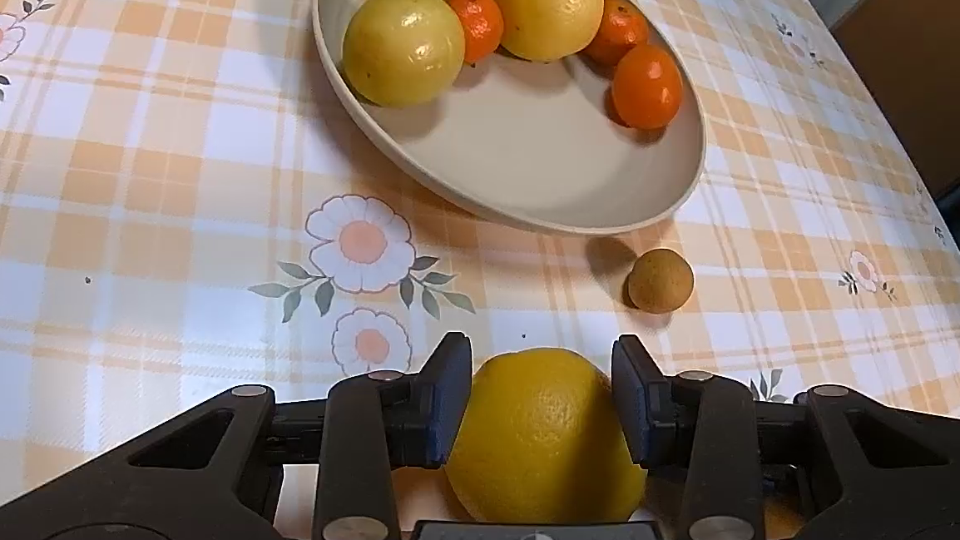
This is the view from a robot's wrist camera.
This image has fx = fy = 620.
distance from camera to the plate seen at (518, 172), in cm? About 25.7 centimetres
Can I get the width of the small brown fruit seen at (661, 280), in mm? About 27 millimetres
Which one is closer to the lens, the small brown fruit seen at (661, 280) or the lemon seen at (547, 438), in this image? The lemon
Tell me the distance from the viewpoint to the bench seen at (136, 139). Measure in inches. About 7.2 inches
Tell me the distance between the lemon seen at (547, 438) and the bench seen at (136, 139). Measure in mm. About 167 millimetres
